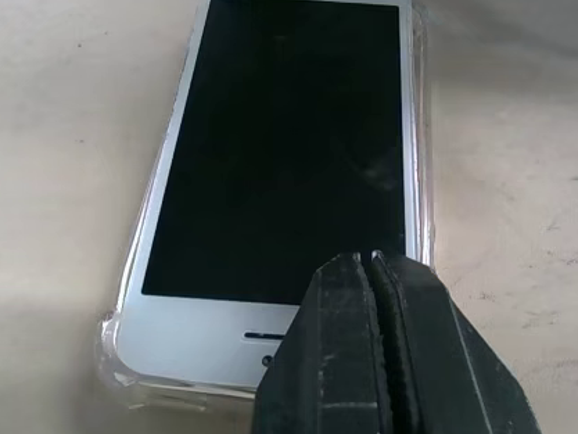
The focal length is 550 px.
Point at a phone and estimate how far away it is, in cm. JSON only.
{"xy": [287, 169], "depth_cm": 12.5}
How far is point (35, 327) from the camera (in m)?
0.109
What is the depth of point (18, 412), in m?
0.100
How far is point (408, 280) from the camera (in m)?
0.086
